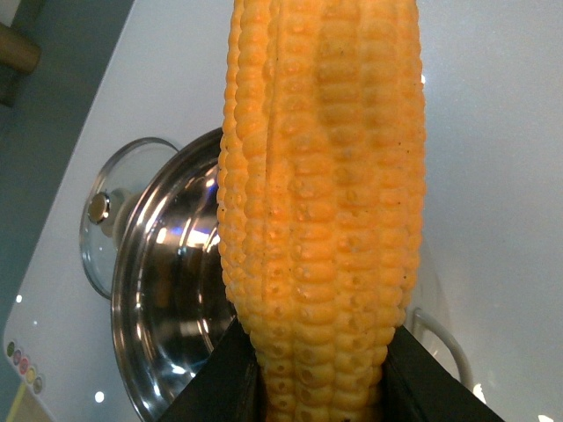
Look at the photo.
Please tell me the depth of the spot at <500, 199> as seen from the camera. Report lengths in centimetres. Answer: 29.6 centimetres
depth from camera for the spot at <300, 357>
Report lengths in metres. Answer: 0.067 metres
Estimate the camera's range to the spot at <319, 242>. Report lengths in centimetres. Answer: 6.6 centimetres
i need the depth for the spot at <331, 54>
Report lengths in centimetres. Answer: 6.7 centimetres
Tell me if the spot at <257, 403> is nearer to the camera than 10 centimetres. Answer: Yep
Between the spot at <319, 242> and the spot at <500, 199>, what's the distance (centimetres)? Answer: 29.2 centimetres
